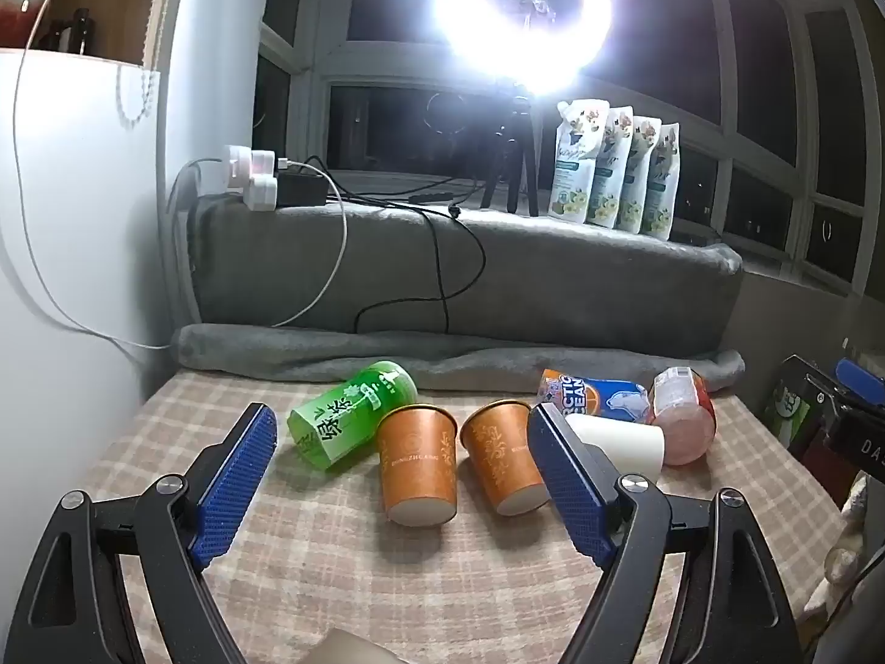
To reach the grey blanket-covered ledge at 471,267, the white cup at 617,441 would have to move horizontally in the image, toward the left.
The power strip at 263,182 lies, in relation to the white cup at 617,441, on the left side of it in the image.
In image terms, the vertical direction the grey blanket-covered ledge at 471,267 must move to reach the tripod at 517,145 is up.
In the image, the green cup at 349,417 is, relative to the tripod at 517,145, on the left.
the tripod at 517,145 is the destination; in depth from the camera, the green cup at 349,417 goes farther
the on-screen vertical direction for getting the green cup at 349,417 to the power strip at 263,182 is up
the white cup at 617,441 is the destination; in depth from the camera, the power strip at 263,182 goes closer
